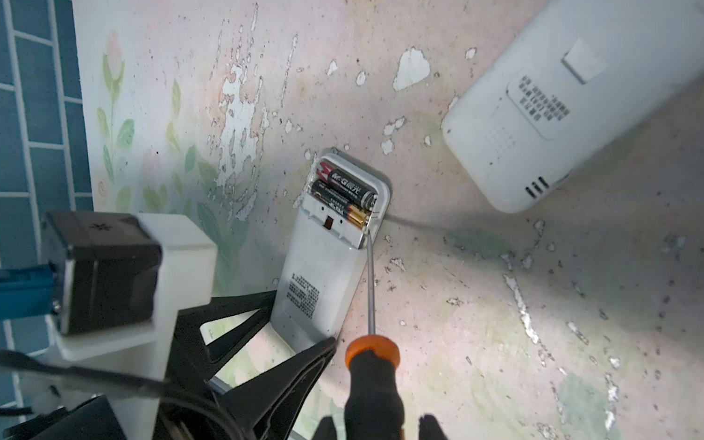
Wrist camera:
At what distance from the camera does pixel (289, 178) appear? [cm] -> 23.3 cm
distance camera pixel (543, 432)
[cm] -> 13.9 cm
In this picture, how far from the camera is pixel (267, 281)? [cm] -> 25.7 cm
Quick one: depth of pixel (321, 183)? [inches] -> 8.0 in
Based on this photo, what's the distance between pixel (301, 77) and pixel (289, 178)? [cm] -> 6.2 cm
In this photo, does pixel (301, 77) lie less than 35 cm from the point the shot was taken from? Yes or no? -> yes
